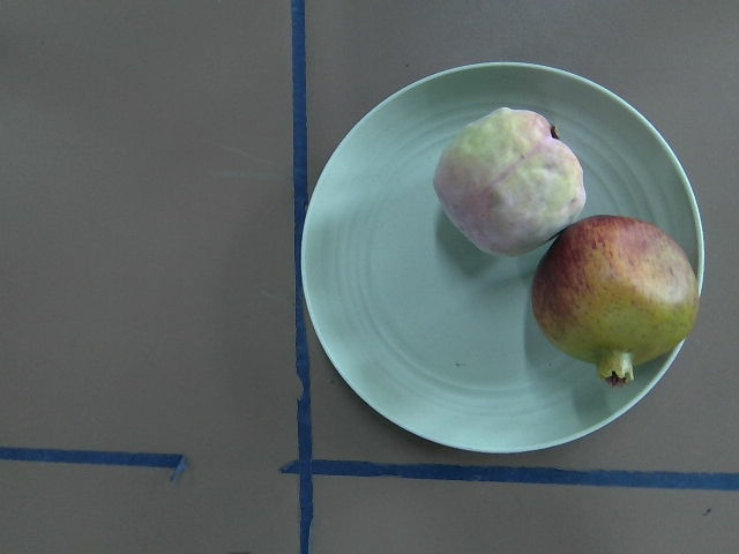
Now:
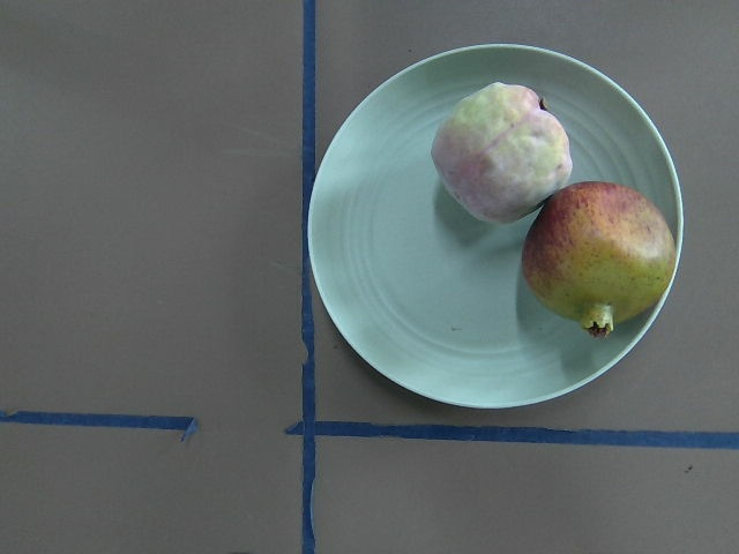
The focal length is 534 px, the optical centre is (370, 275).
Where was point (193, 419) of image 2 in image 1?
[183, 457]
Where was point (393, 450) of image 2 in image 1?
[395, 491]
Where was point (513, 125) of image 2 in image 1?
[523, 156]
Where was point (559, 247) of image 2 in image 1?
[575, 291]
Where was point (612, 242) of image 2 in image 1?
[633, 288]
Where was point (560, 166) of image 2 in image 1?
[574, 200]
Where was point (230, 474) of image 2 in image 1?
[223, 515]
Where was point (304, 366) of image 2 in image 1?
[299, 402]
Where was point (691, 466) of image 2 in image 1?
[709, 509]
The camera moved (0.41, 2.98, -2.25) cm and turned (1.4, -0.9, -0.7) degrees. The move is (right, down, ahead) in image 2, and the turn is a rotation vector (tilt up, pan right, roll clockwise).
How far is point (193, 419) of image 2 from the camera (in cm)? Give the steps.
In image 1: (183, 457)
Lens distortion: small
Without the rotation = (183, 457) rotated by (-1.4, 0.9, 0.7) degrees = (189, 468)
Parallax in y = 468 − 419 = 49 px
Pixels from centre = 468 − 275 = 193 px
Depth = (focal length × move down − pixels from centre × move ahead) / parallax = (534 × 2.98 − 193 × (-2.25)) / 49 = (1591.32 − (-434.25)) / 49 = 2025.57 / 49 = 41.3 cm
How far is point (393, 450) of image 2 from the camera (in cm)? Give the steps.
In image 1: (395, 491)
Lens distortion: small
Without the rotation = (395, 491) rotated by (-1.4, 0.9, 0.7) degrees = (401, 507)
Parallax in y = 507 − 450 = 57 px
Pixels from centre = 507 − 275 = 232 px
Depth = (focal length × move down − pixels from centre × move ahead) / parallax = (534 × 2.98 − 232 × (-2.25)) / 57 = (1591.32 − (-522)) / 57 = 2113.32 / 57 = 37.1 cm
